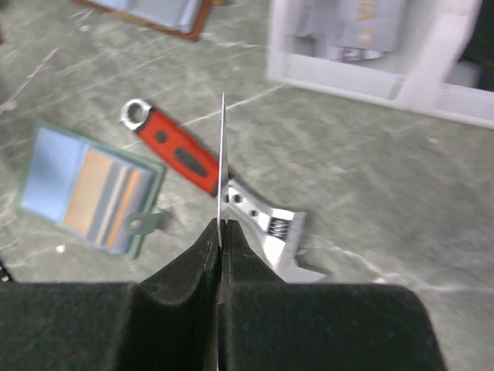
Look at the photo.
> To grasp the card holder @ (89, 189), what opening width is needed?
9.7 cm
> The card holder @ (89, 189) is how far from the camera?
34.4 cm
